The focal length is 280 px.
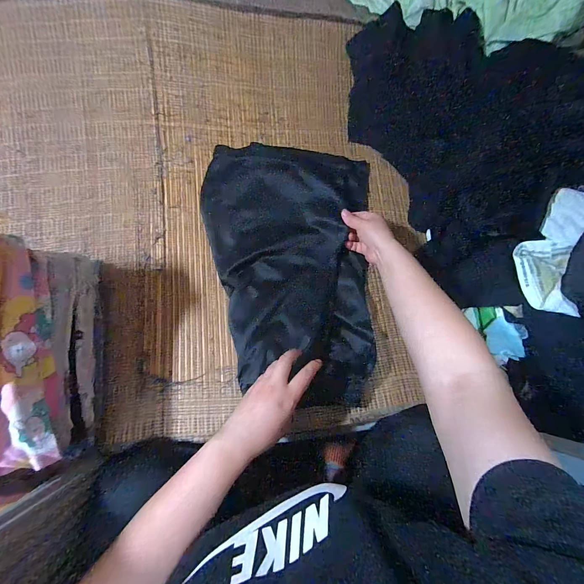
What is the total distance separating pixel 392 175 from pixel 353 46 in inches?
10.09

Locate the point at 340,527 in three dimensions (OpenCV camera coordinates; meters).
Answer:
(0.043, 0.204, 0.246)

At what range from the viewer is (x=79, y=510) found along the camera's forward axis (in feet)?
0.950

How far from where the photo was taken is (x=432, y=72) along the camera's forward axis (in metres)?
0.549

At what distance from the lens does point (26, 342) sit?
292 mm

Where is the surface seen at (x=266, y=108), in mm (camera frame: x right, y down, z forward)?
(-49, -345, 534)

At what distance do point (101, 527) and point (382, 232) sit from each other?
0.504m

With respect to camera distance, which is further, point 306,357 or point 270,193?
point 270,193

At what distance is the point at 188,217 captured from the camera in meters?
0.496

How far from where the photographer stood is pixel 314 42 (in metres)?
0.544

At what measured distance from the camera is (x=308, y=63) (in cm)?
54.6

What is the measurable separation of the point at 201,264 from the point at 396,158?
1.433ft

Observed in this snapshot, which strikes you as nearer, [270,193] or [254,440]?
[254,440]

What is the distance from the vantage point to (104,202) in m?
0.476

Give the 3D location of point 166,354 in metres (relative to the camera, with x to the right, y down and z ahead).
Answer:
(-0.195, 0.097, 0.440)

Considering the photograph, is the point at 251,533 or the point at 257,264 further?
the point at 257,264

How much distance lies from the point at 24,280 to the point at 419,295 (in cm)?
46.1

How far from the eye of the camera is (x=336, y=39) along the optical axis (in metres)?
0.548

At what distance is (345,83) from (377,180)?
0.199m

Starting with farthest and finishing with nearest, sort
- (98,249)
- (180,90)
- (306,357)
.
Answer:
1. (180,90)
2. (98,249)
3. (306,357)

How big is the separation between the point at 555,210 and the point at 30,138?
831 mm

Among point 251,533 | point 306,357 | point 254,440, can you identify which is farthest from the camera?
point 306,357

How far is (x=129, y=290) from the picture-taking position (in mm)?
456
